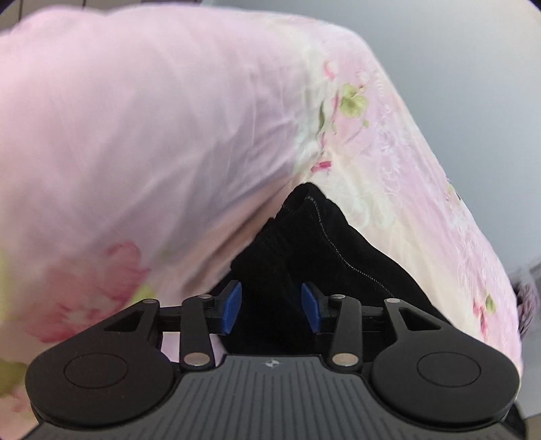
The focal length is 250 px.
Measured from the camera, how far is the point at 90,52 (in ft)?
0.252

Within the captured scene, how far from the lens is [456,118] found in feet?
2.951

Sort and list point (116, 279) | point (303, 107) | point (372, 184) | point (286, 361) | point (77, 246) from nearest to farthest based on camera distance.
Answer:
point (286, 361)
point (77, 246)
point (116, 279)
point (303, 107)
point (372, 184)

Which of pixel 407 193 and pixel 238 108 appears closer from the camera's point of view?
pixel 238 108

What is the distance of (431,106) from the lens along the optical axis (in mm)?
926

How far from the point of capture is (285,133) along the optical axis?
232 mm

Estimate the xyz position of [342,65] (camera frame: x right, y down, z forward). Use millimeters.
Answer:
(131, -296, 379)

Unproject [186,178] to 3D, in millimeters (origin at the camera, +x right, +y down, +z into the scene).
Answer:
(-47, -27, 134)

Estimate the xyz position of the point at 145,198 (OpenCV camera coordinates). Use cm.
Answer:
(-6.1, -1.4, 11.3)

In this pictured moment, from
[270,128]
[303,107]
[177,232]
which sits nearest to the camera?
[177,232]

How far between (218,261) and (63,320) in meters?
0.139

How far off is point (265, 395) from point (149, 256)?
0.105 m

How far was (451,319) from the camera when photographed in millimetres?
318

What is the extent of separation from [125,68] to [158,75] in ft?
0.063

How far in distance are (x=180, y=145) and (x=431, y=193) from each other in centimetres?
52.6

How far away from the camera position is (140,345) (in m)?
0.062

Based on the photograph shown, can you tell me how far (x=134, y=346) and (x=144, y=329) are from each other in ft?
0.041

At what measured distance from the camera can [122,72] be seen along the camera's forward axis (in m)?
0.089

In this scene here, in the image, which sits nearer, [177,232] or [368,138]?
[177,232]

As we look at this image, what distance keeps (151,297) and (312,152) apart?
0.240 metres

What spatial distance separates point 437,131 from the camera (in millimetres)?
967

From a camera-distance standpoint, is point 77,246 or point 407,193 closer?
point 77,246

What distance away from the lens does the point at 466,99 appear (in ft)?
2.744
